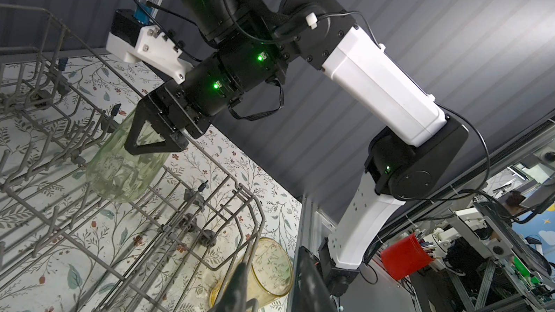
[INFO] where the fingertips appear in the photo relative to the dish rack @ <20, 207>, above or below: below
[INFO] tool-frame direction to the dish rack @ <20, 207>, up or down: down
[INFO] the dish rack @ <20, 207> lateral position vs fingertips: 35 cm to the left
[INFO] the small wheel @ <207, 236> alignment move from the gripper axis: 12 cm to the left / 26 cm down
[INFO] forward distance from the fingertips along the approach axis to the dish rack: 19 cm
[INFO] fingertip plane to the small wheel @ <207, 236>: 25 cm
